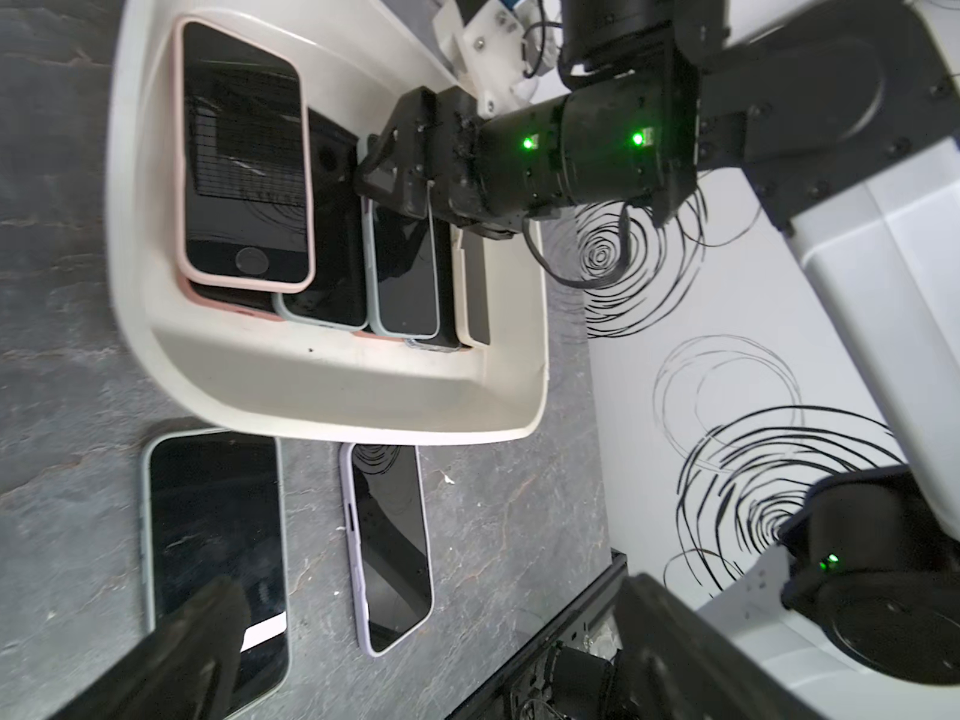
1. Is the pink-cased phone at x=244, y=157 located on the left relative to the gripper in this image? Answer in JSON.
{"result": true}
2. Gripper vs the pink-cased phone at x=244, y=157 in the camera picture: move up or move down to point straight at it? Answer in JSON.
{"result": "up"}
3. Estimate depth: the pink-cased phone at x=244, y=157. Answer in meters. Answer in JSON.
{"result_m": 0.243}
